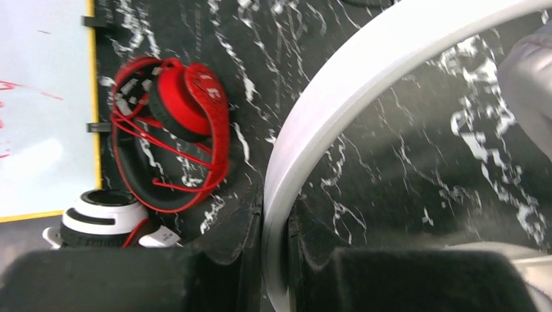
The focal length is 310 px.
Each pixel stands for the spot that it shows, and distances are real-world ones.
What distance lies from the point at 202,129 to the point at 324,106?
264 mm

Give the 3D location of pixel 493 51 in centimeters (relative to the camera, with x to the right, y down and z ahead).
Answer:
(20.4, -9.8, 28.3)

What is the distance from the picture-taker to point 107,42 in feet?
1.509

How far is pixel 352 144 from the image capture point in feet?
1.094

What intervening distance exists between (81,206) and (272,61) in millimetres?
284

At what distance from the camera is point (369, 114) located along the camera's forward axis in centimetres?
32.6

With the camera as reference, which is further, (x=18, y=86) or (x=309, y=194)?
(x=18, y=86)

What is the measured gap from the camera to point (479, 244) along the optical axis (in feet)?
0.958

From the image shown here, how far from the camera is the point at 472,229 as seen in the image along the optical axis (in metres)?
0.294

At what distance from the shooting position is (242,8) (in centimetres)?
37.6

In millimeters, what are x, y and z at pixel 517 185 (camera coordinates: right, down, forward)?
(224, 27, 280)

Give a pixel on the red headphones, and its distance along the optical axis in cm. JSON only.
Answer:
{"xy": [190, 105], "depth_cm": 32.1}

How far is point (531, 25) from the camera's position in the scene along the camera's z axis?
272mm

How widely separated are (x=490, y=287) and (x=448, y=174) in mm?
308

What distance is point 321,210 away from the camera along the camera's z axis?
1.144 feet

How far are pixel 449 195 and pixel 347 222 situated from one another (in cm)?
10.7

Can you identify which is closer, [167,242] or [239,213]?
[239,213]

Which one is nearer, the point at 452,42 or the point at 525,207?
the point at 452,42
